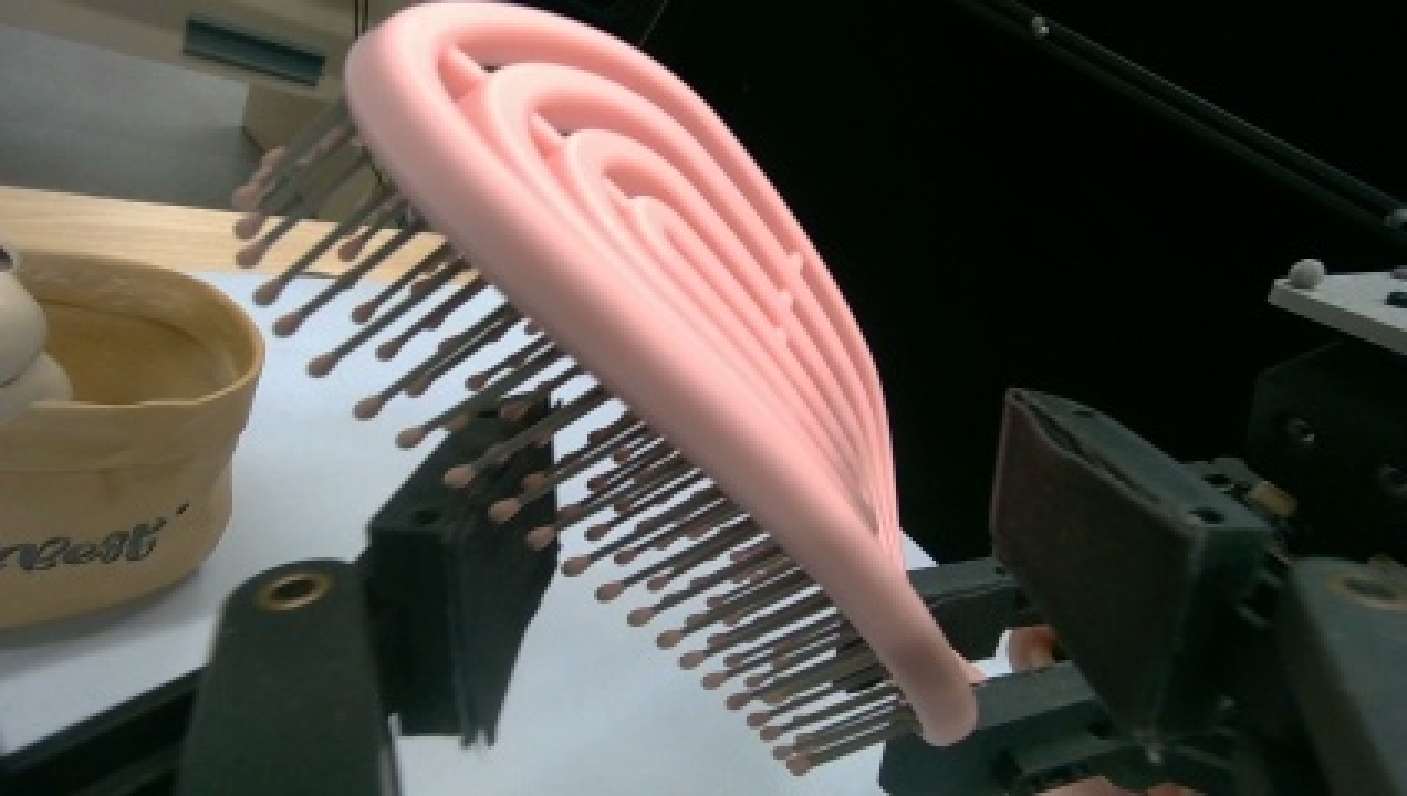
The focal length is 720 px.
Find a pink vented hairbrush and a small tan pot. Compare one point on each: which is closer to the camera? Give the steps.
Pink vented hairbrush: pixel (632, 174), depth ≈ 9.1 cm
Small tan pot: pixel (114, 456), depth ≈ 16.7 cm
Comparison: 9.1 < 16.7
Answer: pink vented hairbrush
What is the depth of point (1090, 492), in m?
0.082
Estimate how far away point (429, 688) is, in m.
0.070
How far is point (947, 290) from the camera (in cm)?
113.8
